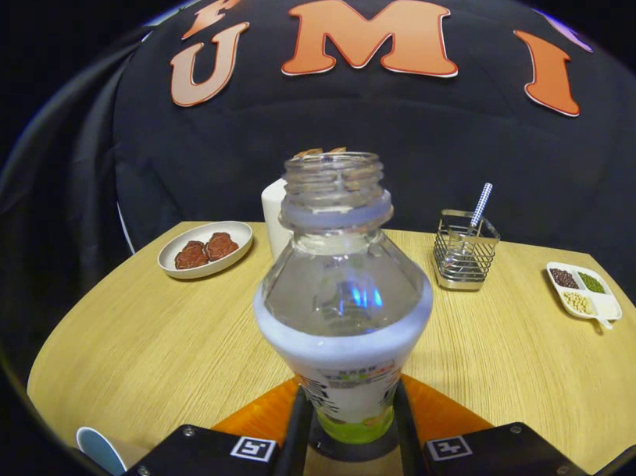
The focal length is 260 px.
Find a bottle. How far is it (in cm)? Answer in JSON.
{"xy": [342, 296], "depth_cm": 7.1}
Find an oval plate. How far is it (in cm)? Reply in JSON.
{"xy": [241, 235], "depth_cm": 45.2}
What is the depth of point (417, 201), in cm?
48.0
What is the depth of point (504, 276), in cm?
35.8
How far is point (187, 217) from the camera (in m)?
0.651
